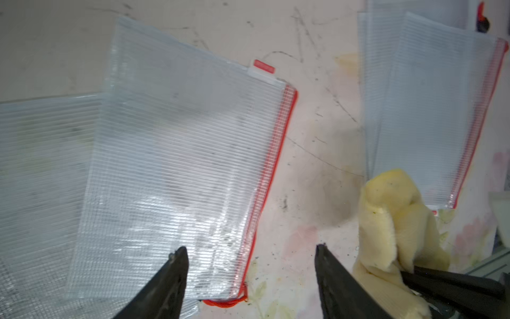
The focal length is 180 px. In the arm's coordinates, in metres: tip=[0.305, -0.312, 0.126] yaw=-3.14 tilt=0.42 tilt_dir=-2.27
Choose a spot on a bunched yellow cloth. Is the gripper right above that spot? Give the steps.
Bunched yellow cloth: pixel (392, 221)
Going straight down, the gripper lands at: (225, 189)
Offset right in the image ≈ 0.126 m
Offset up in the image ≈ -0.008 m
Image right, in the arm's axes = (cos(yaw), sin(yaw)) = (cos(-3.14), sin(-3.14)) = (-1.000, -0.002)
Image up, in the arm's axes = (-sin(yaw), cos(yaw)) = (0.002, -1.000)
Move = offset right * image right + offset up * image up = 0.126 * (-1.000, -0.002) + (-0.008) * (0.002, -1.000) = (-0.126, 0.008) m
Goal = tip + move = (0.305, -0.312) + (-0.126, 0.008) = (0.179, -0.304) m
Distance to move = sqrt((-0.126)^2 + 0.008^2) = 0.126 m
Lined up (within 0.02 m)? 0.126 >= 0.02, so no
